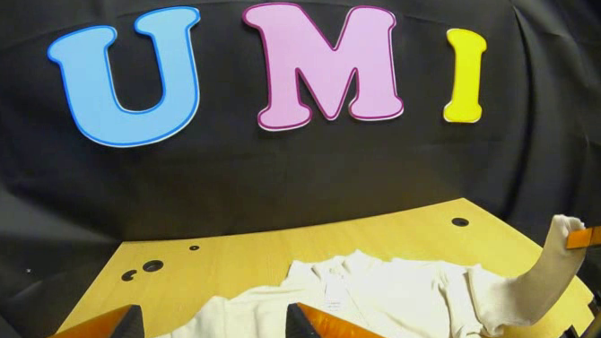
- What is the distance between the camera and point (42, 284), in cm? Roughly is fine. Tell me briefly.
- The camera is separated from point (42, 284) by 50 centimetres.
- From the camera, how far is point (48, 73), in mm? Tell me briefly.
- From the lens, point (48, 73) is about 411 millimetres away.
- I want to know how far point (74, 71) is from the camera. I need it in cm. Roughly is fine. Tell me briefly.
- The range from the camera to point (74, 71) is 43 centimetres.
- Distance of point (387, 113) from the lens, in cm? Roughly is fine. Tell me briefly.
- The distance between the lens and point (387, 113) is 66 centimetres.
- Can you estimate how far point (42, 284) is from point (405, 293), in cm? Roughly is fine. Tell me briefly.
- The straight-line distance between point (405, 293) and point (42, 284) is 94 centimetres.
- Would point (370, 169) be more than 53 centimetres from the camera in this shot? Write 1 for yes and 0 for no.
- 1
